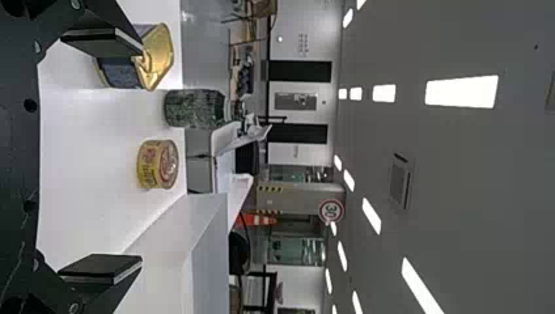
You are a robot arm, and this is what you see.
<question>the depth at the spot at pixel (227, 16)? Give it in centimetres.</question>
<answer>408.6cm</answer>
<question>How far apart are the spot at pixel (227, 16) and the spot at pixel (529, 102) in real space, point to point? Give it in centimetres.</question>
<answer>366.8cm</answer>
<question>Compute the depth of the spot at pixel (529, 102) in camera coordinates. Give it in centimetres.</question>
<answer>203.4cm</answer>
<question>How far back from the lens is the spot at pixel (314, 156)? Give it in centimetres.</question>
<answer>908.5cm</answer>
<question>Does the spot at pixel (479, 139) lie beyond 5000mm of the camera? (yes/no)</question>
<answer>no</answer>
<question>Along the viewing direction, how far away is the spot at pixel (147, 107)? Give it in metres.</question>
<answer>0.420m</answer>
